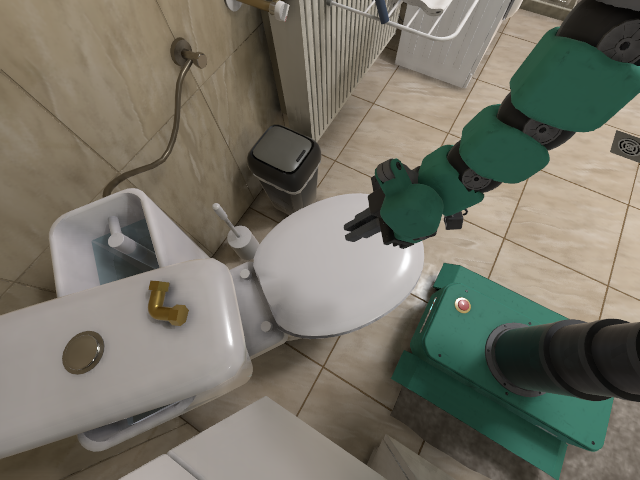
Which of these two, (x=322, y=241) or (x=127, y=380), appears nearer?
(x=127, y=380)

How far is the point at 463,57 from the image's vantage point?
1406 mm

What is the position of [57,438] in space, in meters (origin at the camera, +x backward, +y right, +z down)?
(-0.355, -0.312, 0.236)

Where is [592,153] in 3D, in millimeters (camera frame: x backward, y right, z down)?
(-1375, 1256, -399)

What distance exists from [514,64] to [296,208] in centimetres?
145.7

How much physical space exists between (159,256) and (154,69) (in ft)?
1.532

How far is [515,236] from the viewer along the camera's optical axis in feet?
4.074

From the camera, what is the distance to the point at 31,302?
0.664 meters

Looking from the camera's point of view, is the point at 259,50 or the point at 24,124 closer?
the point at 24,124

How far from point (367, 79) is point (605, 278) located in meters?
1.396

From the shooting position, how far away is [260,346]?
749mm

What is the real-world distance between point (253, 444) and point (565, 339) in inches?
25.20

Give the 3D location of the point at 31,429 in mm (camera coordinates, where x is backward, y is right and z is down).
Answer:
(-350, -339, 223)

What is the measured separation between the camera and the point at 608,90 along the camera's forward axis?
9.41 inches

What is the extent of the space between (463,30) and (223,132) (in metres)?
1.161

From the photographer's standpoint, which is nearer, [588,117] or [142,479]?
[142,479]

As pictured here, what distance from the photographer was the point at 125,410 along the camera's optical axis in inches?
14.01

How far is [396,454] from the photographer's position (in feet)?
2.434

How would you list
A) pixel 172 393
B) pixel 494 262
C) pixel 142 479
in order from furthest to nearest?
pixel 494 262, pixel 172 393, pixel 142 479

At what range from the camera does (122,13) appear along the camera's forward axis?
55.9cm

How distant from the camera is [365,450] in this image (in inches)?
38.91

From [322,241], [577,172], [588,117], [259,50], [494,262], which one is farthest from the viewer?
[577,172]

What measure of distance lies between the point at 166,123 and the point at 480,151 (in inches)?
29.21
